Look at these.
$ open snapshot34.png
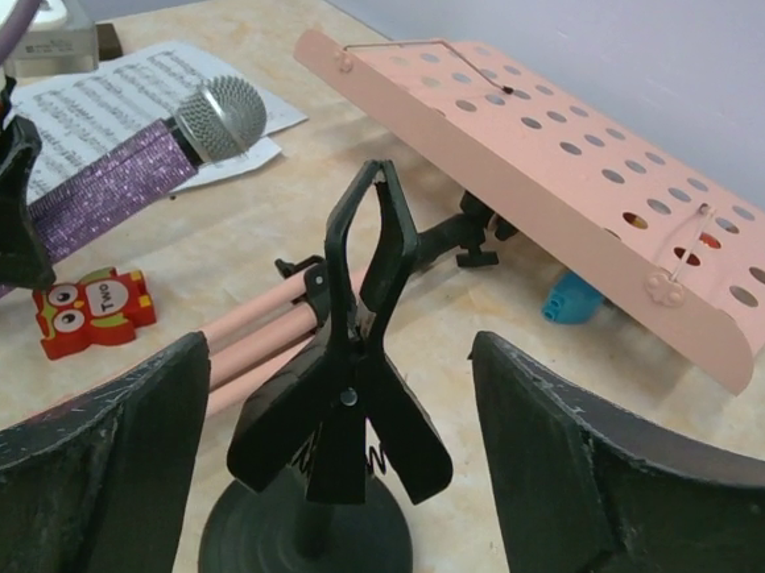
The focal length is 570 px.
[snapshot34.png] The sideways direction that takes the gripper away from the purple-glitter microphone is right.
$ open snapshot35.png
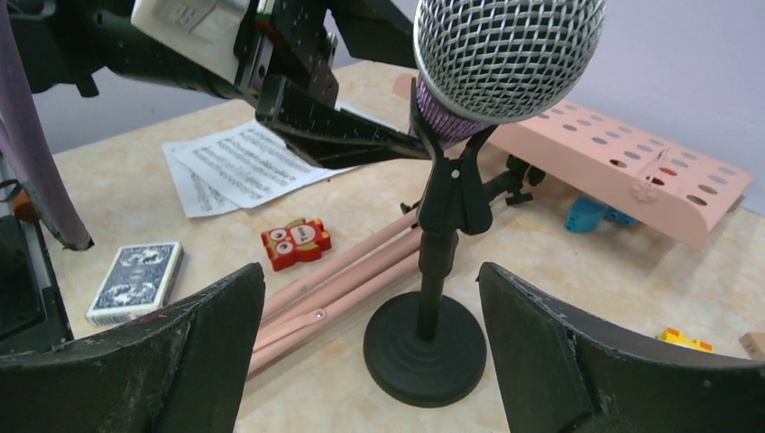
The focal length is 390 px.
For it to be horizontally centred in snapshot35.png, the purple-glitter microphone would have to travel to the left.
